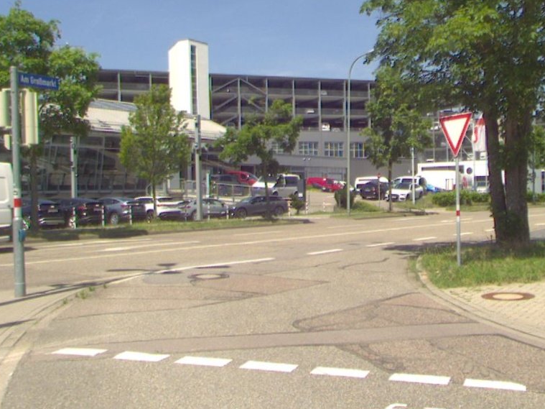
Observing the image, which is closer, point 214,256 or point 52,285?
point 52,285

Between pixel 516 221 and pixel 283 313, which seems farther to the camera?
pixel 516 221

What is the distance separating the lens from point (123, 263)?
16.8 m

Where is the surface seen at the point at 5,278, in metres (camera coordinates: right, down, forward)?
(-5.20, 1.39, 14.09)

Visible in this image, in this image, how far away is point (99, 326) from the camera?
8737 mm

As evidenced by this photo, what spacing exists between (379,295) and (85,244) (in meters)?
14.5

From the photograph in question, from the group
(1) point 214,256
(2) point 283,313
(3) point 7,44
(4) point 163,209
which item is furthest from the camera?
(4) point 163,209

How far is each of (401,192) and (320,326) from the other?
50.6 meters

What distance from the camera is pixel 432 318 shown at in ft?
30.0

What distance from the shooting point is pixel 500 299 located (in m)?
10.2

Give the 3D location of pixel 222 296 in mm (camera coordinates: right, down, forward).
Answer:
(-771, 1396, 11227)

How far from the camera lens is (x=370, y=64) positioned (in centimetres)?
1775

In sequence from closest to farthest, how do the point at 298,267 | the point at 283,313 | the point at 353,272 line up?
the point at 283,313 < the point at 353,272 < the point at 298,267

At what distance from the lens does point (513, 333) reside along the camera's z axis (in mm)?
8102

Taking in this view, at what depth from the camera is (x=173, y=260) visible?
17.6 meters

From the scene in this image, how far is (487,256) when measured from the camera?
556 inches

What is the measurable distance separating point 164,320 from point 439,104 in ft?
30.9

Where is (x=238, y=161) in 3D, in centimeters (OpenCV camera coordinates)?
(-165, -202, 3430)

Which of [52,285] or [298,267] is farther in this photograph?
[298,267]

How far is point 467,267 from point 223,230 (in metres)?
18.4

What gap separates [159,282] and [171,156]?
23.6 metres

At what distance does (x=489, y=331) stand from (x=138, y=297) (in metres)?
5.48

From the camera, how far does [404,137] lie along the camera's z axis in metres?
44.3
